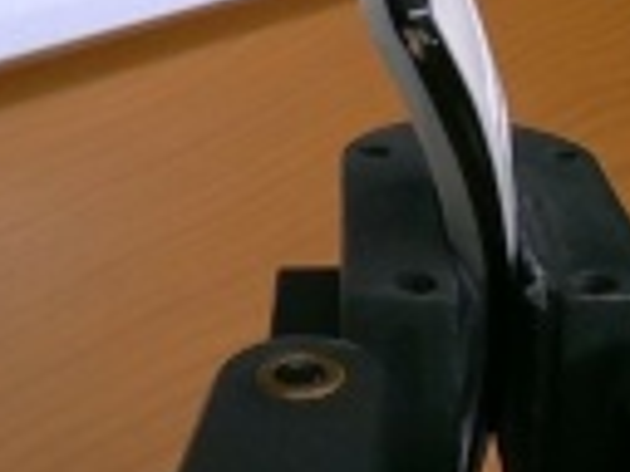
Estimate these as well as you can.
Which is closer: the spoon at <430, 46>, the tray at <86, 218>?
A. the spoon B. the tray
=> A
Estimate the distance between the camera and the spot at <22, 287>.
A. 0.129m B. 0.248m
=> B
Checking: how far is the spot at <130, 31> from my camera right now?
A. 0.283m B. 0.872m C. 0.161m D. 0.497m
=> A
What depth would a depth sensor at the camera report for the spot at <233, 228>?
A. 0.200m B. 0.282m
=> B
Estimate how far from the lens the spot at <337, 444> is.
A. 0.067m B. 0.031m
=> A
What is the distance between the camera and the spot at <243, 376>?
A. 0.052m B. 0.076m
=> B
